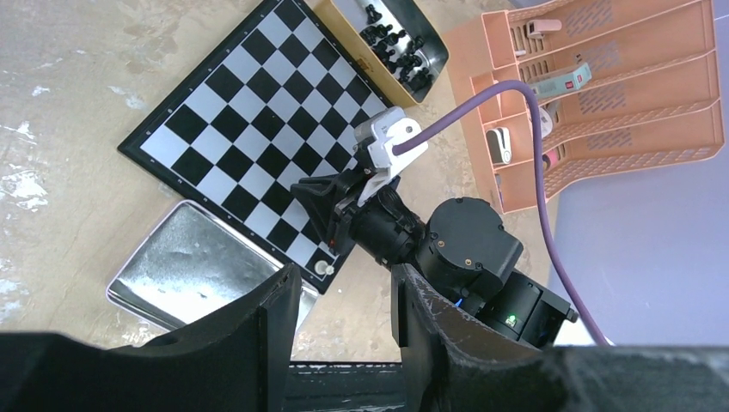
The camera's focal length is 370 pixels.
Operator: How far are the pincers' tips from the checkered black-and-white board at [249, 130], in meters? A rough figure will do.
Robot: 0.33 meters
